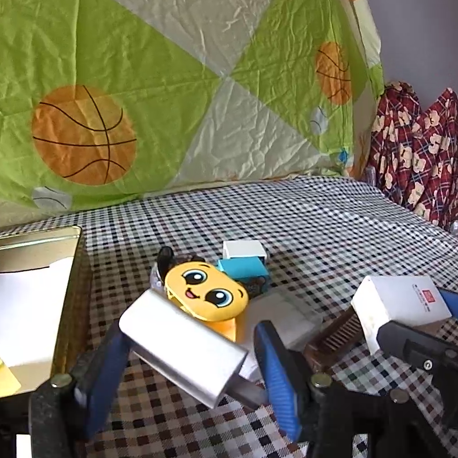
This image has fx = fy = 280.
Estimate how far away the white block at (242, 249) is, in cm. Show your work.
Real size ≈ 4.2 cm
Edges: (222, 249), (264, 249)
Size in pixels = 264 - 222 = 42 px
Distance = focal length × real size / size in pixels = 280 × 4.2 / 42 = 28.0 cm
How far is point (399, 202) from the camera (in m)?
0.632
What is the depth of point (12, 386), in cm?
14.7
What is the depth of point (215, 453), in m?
0.130
